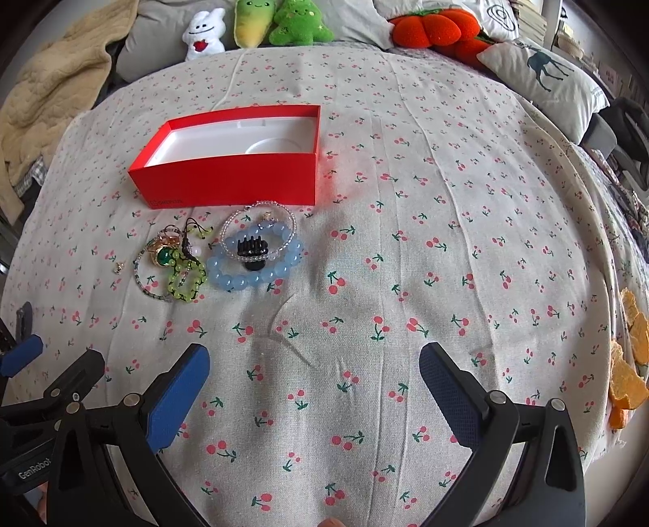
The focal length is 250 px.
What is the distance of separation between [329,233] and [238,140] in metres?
0.132

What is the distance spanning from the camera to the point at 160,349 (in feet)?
0.494

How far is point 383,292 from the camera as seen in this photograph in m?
0.174

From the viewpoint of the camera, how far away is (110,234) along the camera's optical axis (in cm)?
19.8

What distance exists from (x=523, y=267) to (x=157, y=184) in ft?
1.167

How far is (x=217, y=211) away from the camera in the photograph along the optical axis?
0.212 meters

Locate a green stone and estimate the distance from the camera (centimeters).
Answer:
(162, 254), 18.1 centimeters

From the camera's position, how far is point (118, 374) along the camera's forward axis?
13.4 centimetres

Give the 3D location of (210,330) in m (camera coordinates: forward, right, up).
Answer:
(0.159, -0.075, -0.040)

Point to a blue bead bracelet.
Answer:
(247, 277)

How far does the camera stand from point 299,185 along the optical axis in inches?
7.69

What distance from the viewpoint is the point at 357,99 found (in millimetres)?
311

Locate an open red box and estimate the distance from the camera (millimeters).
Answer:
(227, 178), 187 millimeters

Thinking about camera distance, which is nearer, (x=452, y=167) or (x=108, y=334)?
(x=108, y=334)

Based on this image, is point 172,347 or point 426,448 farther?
point 172,347

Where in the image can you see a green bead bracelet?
(184,283)

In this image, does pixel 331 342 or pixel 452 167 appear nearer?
pixel 331 342

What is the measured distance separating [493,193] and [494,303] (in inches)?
5.52

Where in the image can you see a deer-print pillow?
(543,76)

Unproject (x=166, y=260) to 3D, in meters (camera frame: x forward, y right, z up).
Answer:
(0.184, -0.128, 0.011)

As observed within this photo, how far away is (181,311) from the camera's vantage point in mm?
167

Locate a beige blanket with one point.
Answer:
(52,81)

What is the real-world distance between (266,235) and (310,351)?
0.100 metres
